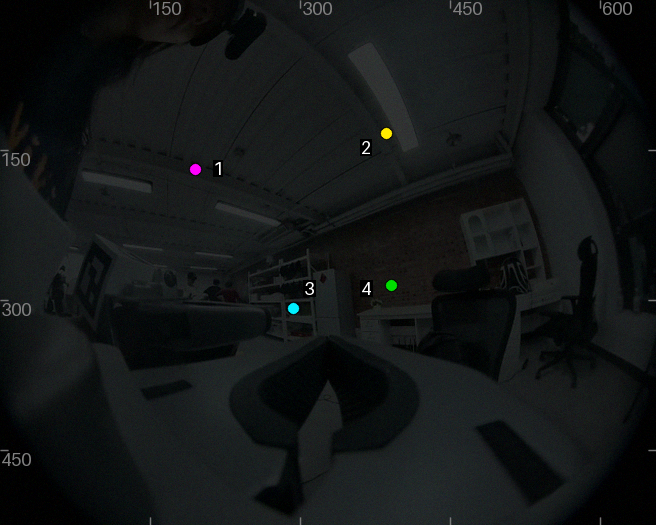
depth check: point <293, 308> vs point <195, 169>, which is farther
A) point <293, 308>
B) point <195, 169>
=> A) point <293, 308>
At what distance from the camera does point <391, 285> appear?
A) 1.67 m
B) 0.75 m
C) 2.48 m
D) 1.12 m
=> C) 2.48 m
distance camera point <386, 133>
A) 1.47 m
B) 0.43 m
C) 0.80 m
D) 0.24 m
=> A) 1.47 m
